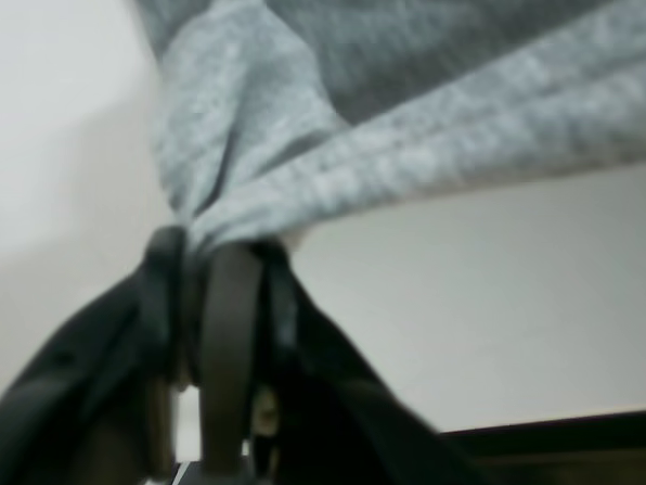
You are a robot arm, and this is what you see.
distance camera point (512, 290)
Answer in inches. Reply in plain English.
7.1 in.
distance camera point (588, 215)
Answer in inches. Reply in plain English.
6.5 in.
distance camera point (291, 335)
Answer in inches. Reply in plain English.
3.5 in.
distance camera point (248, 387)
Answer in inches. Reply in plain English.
3.4 in.
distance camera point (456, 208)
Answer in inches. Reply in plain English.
6.8 in.
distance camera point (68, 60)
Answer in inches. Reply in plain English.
7.3 in.
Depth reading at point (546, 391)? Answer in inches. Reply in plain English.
The camera is 7.5 in from point (546, 391).
